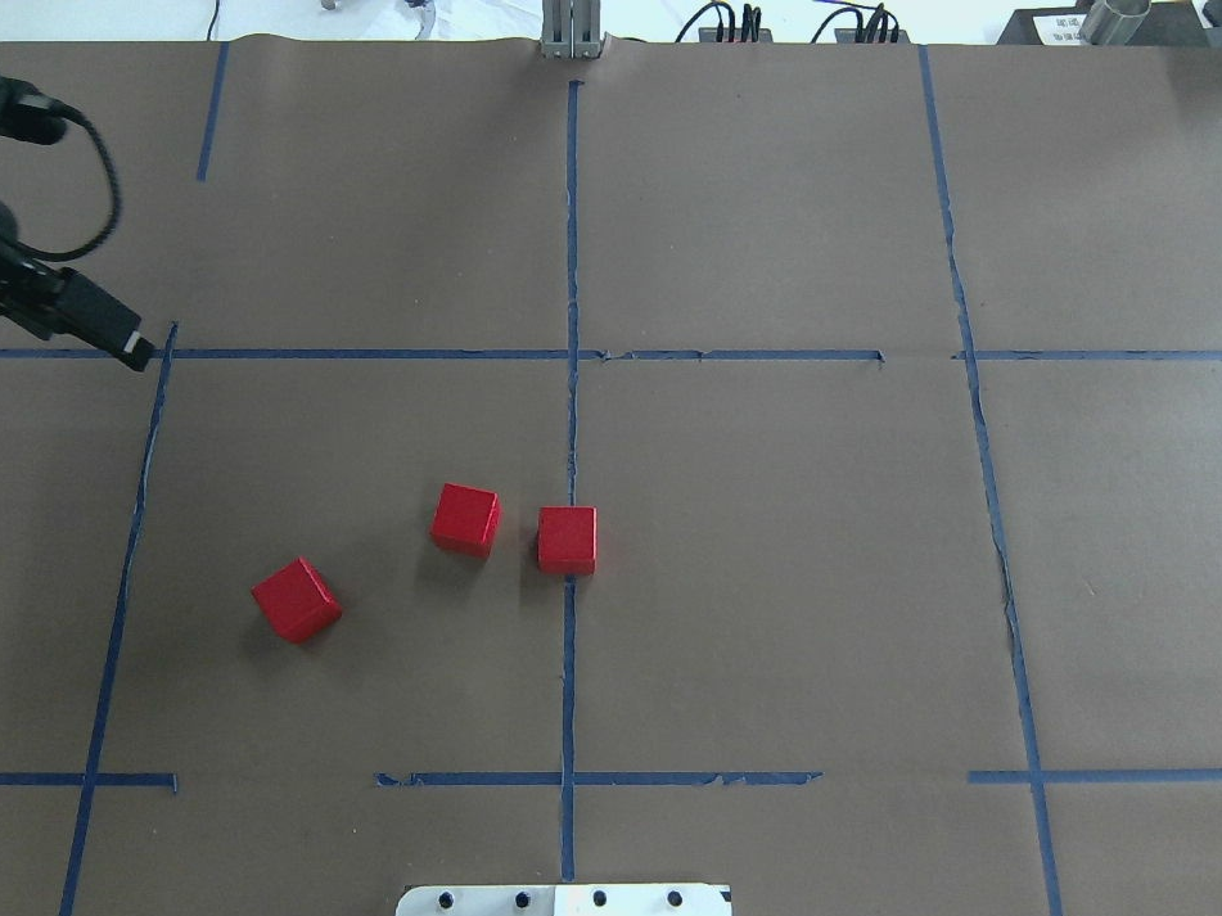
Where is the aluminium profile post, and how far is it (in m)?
(571, 30), 0.992 m
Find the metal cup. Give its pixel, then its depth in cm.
(1108, 22), 107.1 cm
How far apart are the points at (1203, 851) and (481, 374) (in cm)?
75.1
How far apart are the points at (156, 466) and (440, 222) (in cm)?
37.4
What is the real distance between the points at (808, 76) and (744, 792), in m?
0.777
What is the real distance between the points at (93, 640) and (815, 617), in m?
0.642
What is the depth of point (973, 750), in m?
0.765
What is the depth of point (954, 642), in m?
0.797
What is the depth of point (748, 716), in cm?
77.9
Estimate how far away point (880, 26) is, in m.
1.125
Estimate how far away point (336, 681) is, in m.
0.786
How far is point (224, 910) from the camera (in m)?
0.715
